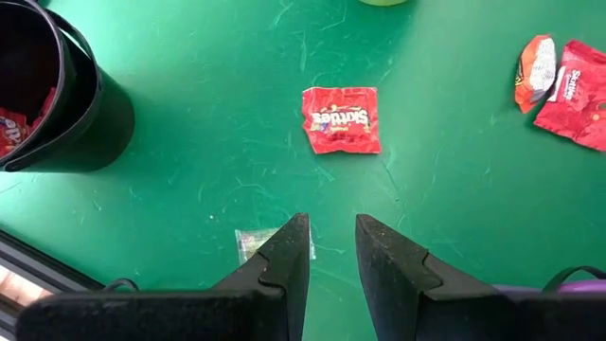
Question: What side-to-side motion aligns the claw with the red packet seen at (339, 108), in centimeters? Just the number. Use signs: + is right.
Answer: +2.4

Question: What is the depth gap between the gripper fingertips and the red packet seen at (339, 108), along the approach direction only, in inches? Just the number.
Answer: 8.9

